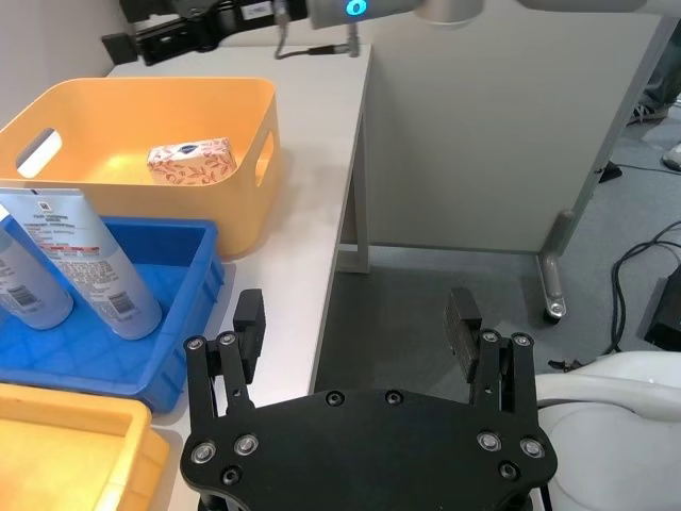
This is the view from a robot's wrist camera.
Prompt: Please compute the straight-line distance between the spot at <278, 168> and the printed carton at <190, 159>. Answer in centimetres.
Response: The Euclidean distance from the spot at <278, 168> to the printed carton at <190, 159> measures 11.4 centimeters.

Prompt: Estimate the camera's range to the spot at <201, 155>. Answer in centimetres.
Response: From the lens, the spot at <201, 155> is about 44.6 centimeters away.

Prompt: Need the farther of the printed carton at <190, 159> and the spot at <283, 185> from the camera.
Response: From the camera's viewpoint, the farther of the printed carton at <190, 159> and the spot at <283, 185> is the spot at <283, 185>.

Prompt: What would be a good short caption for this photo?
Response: Robot gripper beside colourful plastic bins

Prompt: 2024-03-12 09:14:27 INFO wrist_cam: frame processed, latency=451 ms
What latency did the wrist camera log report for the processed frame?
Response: The log reported a latency of 451 ms.

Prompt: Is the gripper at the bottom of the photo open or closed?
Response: Open

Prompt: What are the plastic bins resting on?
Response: They are resting on a white tabletop.

